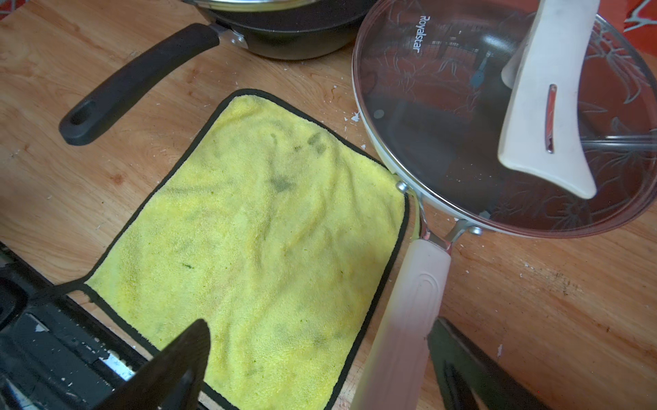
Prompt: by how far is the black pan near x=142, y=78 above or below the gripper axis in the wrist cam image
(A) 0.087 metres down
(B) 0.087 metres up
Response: (B) 0.087 metres up

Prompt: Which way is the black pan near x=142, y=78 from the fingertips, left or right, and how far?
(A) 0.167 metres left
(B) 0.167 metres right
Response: (A) 0.167 metres left

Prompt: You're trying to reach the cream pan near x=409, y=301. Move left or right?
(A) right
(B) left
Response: (A) right

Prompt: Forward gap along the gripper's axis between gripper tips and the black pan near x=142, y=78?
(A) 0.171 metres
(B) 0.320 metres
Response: (A) 0.171 metres

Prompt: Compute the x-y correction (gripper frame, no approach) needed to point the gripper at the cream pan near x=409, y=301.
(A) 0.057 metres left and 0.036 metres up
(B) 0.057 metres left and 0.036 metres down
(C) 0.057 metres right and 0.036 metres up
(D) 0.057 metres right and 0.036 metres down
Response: (D) 0.057 metres right and 0.036 metres down

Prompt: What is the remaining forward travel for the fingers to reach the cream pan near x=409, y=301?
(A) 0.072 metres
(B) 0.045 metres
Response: (B) 0.045 metres

